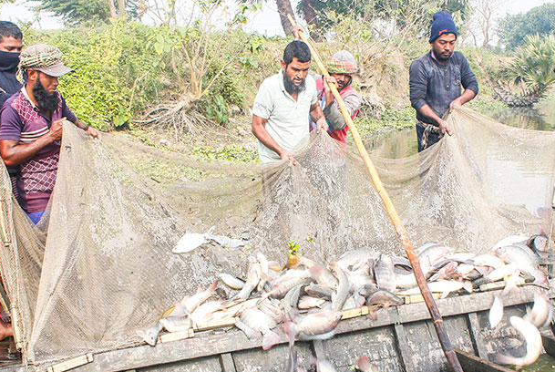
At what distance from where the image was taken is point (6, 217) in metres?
3.32

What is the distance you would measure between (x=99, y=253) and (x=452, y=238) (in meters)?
2.76

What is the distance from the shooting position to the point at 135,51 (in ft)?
46.7

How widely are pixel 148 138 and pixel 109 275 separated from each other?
9.44 metres

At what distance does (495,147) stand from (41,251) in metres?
3.60

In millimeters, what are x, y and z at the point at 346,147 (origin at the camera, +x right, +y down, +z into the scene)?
(542, -299, 4768)

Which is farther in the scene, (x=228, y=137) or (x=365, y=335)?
(x=228, y=137)

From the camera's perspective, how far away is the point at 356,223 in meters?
4.71

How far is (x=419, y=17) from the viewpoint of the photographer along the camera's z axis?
26.4 m

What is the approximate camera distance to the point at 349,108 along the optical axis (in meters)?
5.66

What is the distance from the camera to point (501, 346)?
431 cm

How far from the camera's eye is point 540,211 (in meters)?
4.85

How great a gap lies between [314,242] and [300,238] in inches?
4.8

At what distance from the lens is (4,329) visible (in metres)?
3.88

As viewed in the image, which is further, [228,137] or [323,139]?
[228,137]

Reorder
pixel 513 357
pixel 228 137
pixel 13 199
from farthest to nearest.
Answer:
pixel 228 137 → pixel 513 357 → pixel 13 199

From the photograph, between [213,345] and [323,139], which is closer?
[213,345]

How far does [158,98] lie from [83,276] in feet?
34.8

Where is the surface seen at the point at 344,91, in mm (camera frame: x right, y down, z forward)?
(618, -854, 5611)

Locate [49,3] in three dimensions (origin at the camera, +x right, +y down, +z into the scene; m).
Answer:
(-9.70, -7.76, 27.33)

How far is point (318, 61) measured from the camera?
15.2ft

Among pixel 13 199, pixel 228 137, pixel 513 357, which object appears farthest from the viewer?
pixel 228 137

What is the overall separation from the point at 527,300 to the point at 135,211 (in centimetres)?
286
